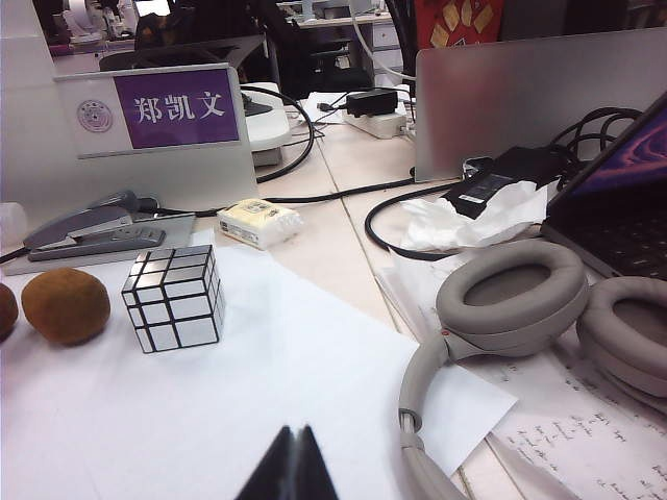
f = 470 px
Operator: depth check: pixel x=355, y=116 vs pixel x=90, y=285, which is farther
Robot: Pixel x=355, y=116.
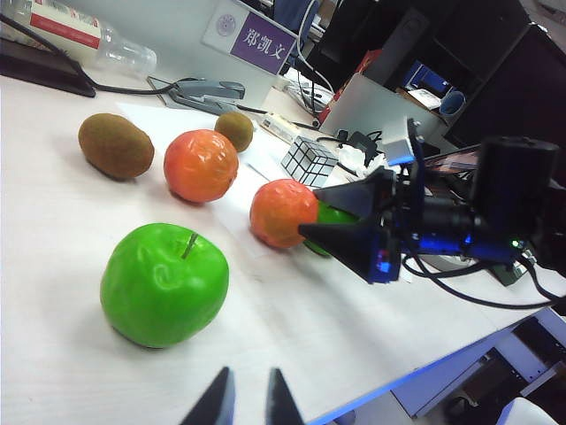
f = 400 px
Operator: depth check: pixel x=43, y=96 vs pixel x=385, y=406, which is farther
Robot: Pixel x=385, y=406.
